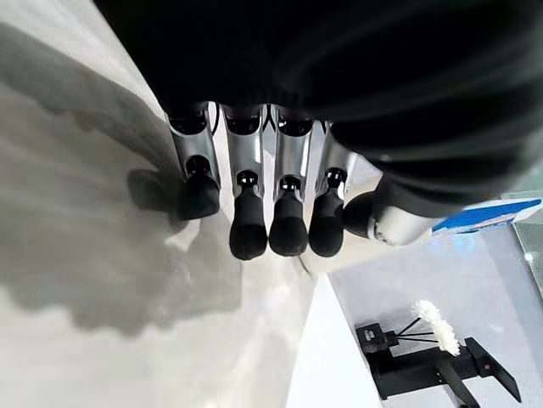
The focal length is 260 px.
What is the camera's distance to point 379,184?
0.10m

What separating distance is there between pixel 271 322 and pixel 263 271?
0.03m

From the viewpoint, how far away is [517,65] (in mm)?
40

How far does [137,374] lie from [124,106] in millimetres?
105

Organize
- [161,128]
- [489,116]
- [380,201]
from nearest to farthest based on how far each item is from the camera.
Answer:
[489,116] < [380,201] < [161,128]

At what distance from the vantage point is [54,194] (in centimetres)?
7.6

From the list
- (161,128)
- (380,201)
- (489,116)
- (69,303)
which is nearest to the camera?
(489,116)

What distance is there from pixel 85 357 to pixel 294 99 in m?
0.09

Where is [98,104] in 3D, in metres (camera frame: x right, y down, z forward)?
(-0.070, -0.045, 0.102)

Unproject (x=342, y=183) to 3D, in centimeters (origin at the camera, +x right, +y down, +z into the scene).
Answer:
(3.4, -2.0, 13.9)

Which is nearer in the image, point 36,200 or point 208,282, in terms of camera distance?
point 36,200

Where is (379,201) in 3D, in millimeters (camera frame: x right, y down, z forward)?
(38, -7, 97)

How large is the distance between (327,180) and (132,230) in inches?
3.70

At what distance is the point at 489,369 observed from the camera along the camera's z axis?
0.41m

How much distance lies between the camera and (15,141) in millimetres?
71

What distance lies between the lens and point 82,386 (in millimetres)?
66

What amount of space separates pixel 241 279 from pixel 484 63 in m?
0.13

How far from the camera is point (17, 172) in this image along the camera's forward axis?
0.07 m

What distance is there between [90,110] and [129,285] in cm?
6.7

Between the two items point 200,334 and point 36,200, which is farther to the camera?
point 200,334

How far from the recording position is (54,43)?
0.09 m

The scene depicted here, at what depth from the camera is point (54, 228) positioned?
7.3cm

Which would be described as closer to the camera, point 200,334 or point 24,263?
point 24,263
